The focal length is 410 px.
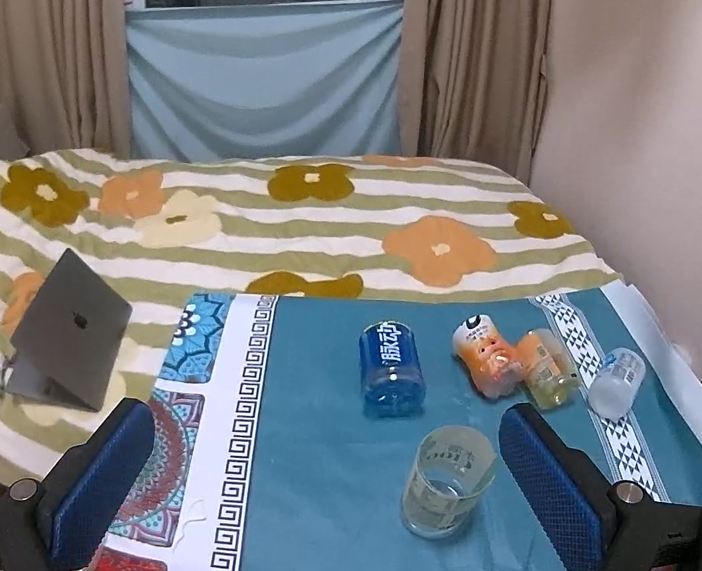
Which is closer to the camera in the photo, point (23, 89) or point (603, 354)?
point (603, 354)

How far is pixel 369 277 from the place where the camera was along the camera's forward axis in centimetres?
90.5

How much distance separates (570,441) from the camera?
15.49 inches

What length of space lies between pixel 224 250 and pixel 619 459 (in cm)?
90.5

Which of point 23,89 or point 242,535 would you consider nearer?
point 242,535

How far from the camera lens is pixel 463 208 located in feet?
3.817

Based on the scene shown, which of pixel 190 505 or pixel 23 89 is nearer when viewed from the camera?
pixel 190 505

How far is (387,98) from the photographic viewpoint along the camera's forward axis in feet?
5.101

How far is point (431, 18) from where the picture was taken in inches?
49.62

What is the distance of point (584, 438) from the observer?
1.297ft

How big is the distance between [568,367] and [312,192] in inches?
35.93

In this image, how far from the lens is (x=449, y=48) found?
4.317 ft

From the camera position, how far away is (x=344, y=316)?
0.548 metres

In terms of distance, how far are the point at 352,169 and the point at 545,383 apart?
1023 mm

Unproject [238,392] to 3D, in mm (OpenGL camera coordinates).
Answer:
(-124, -120, -436)

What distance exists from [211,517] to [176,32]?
1.590m

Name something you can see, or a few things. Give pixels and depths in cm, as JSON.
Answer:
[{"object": "blue cloth", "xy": [320, 516], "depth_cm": 33.1}]

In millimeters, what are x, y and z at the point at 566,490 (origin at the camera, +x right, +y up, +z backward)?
(48, -45, -73)
